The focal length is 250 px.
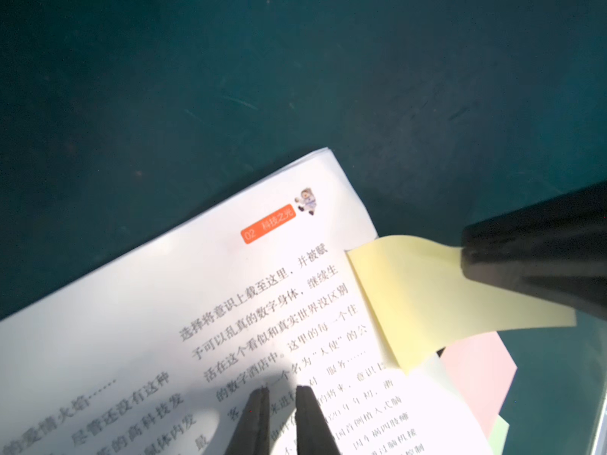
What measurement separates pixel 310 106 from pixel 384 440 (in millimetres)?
141

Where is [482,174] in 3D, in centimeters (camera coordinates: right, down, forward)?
(9.9, -2.8, 15.1)

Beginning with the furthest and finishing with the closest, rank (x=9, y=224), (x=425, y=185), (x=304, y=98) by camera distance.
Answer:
(x=425, y=185) > (x=304, y=98) > (x=9, y=224)

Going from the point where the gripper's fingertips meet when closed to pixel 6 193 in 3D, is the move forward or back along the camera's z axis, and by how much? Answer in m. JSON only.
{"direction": "back", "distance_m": 0.019}

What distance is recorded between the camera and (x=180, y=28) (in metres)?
0.096

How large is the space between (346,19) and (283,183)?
8.0cm

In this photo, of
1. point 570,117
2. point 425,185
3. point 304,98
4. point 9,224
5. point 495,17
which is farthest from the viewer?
point 570,117

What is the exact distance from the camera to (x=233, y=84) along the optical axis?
102 mm

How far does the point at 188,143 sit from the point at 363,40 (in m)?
0.094

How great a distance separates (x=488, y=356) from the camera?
14.5cm

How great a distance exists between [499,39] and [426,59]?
5.9 cm

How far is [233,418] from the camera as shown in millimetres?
94

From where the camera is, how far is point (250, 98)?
0.104 meters

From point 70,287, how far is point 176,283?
0.033 metres

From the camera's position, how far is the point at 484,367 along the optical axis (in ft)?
0.469

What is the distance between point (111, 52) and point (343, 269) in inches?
4.60

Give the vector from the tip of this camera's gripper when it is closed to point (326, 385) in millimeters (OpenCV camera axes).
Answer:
(16, 7, 10)

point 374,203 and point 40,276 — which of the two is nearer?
point 40,276

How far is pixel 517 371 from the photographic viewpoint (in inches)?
6.04

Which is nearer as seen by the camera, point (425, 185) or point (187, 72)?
point (187, 72)

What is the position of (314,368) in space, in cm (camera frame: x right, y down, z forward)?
(0.4, 5.4, 10.3)

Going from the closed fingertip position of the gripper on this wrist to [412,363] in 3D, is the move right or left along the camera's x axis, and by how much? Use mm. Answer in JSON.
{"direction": "right", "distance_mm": 57}

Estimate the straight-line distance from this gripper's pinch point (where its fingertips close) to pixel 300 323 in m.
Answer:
0.020

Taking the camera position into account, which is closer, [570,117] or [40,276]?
[40,276]

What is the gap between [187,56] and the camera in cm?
9.6

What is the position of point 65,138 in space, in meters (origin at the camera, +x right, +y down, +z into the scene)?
(-0.081, -0.028, 0.081)

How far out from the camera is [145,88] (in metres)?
0.091
